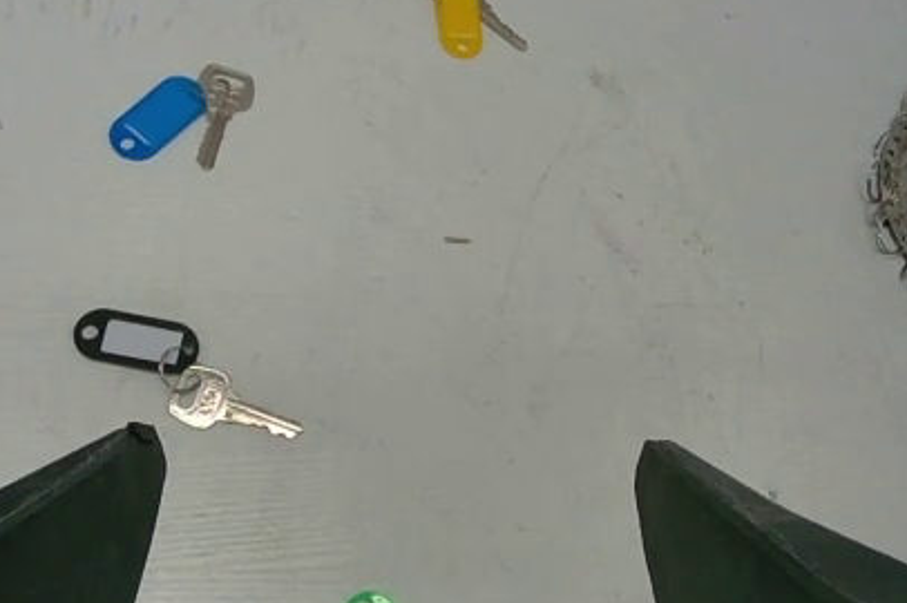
From the viewpoint of someone looking back toward the camera, is the small key @ x=202, y=400 on their right or left? right
Which way should the gripper drift, right or left, to steer clear of the small key @ x=202, y=400? right
